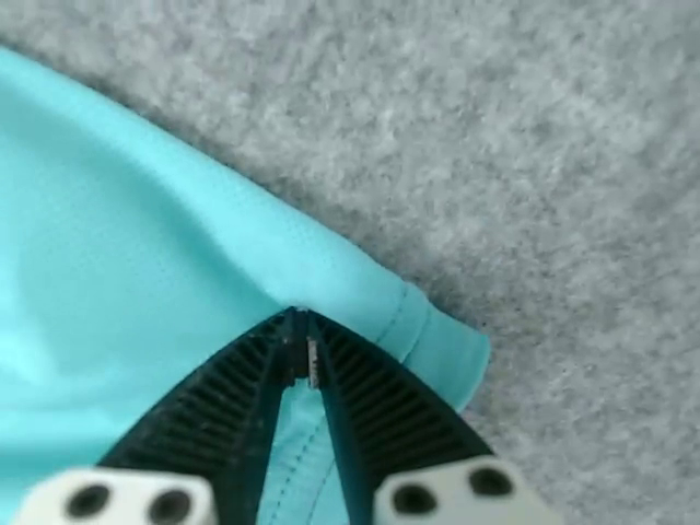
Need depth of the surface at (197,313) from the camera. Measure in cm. 11.3 cm.
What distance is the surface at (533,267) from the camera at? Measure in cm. 11.3 cm.
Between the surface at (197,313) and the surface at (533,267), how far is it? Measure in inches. 3.0 in.
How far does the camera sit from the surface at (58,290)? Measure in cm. 10.9 cm.
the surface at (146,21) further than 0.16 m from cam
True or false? False.
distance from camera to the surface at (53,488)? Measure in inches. 2.9 in.
